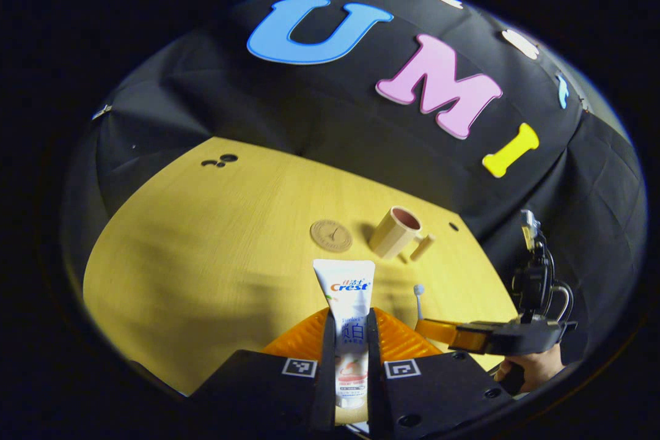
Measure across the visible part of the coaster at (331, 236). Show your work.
Physical span ≈ 9.5 cm
Edge pixels: (311, 226), (351, 246)
Span in the image = √((351 - 311)² + (246 - 226)²) = 45 px
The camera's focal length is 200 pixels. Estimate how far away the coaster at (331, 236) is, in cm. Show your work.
Depth = focal length · physical span / span in the image = 200 · 9.5 / 45 = 42.2 cm
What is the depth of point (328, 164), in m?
0.62
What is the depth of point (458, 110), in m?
0.43
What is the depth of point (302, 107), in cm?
42.7
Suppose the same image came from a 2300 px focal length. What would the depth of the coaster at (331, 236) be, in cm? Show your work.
Depth = focal length · physical span / span in the image = 2300 · 9.5 / 45 = 485.6 cm
